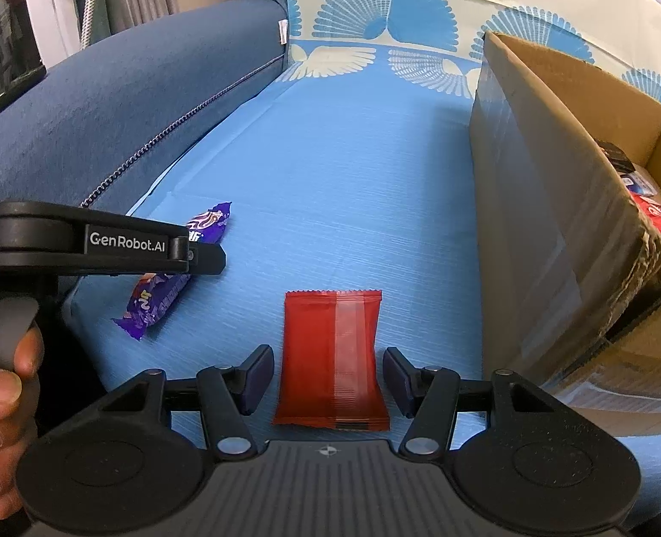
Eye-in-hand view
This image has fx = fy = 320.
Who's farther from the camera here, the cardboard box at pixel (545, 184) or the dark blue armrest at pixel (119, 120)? dark blue armrest
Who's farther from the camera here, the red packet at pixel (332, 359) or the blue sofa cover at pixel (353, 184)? blue sofa cover
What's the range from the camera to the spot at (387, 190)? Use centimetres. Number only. 26.1
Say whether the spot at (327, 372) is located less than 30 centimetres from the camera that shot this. Yes
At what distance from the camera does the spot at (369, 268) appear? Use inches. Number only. 8.2
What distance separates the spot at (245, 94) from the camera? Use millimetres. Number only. 430
